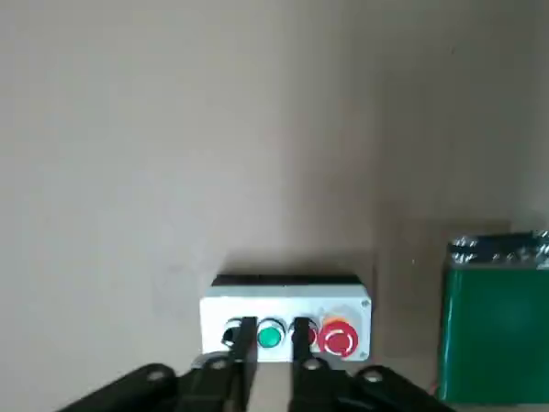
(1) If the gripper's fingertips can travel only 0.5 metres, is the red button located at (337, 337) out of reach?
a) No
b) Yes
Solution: a
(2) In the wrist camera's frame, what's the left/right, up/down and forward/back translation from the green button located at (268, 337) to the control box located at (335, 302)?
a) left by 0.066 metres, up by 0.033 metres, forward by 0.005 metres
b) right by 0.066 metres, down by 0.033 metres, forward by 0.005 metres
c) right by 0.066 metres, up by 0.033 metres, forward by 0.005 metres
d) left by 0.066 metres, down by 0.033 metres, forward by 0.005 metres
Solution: c
